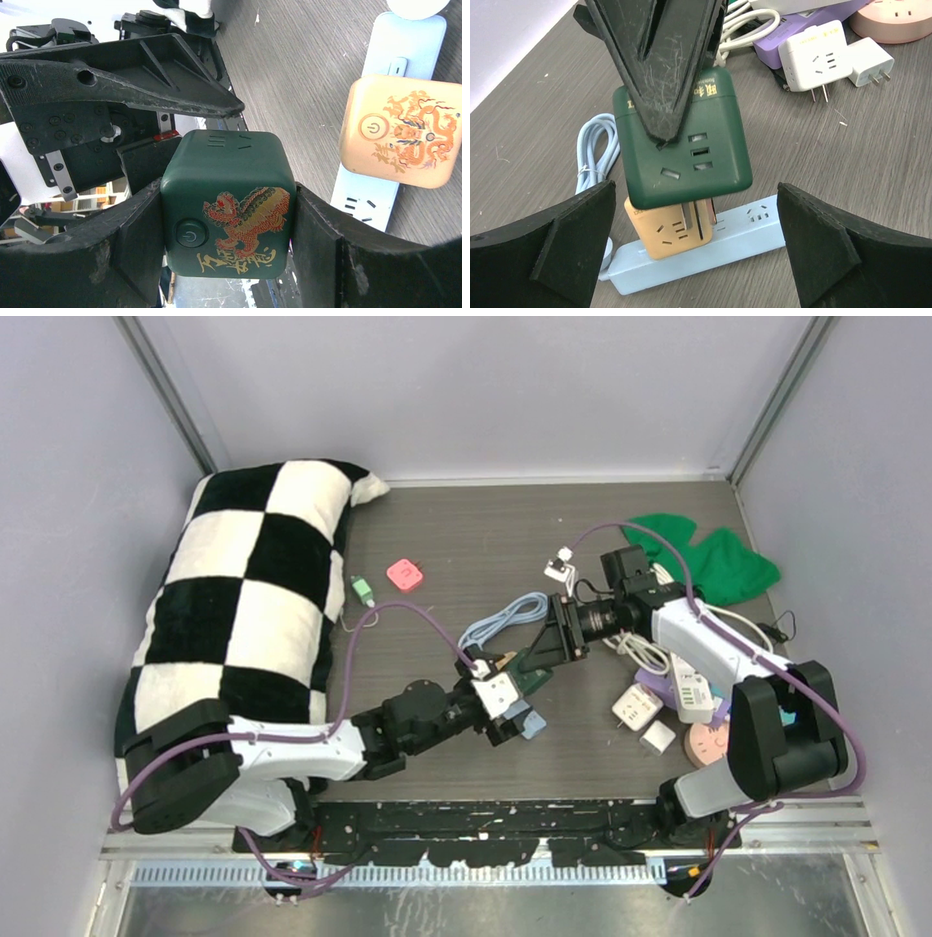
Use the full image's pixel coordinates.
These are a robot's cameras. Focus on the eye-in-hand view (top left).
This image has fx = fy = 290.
**Question:** Do you know how wide the dark green cube plug seen at (227, 200) is in mm? Leave out the unit.
**Answer:** 52

**Question:** How far back from the lens is the dark green cube plug seen at (227, 200) in mm? Leave out the unit.
**Answer:** 114

